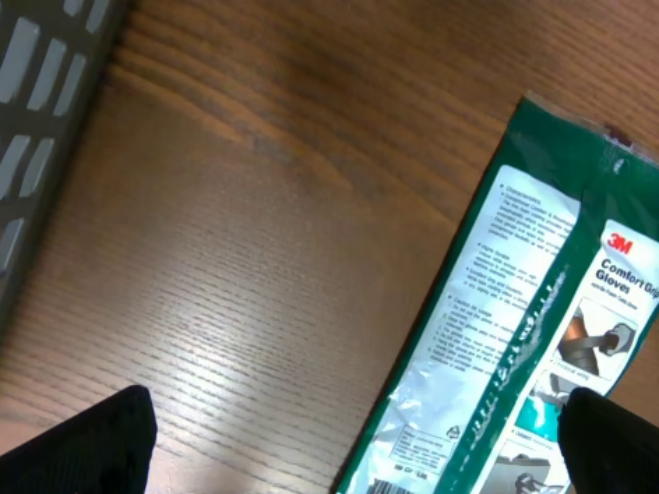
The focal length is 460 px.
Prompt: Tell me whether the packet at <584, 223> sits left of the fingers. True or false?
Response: false

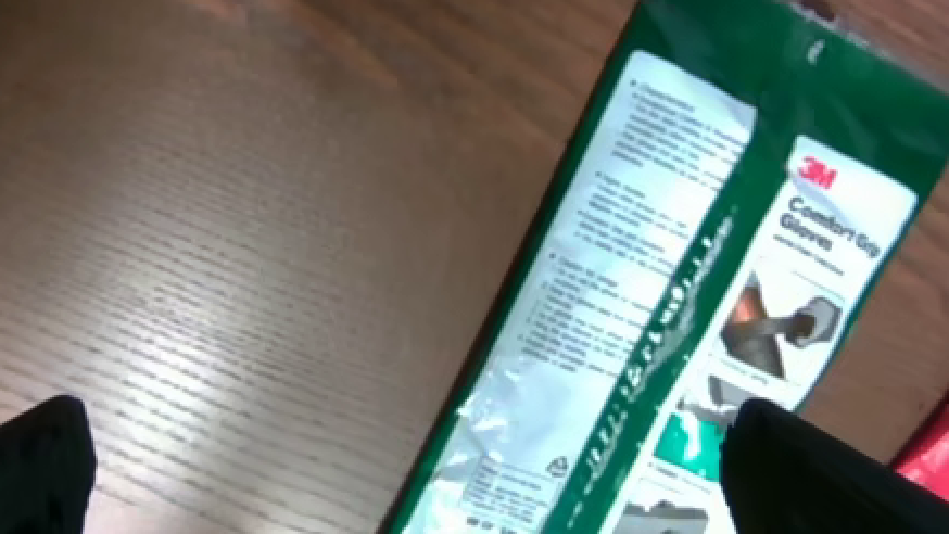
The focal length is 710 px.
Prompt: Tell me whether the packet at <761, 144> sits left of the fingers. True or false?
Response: false

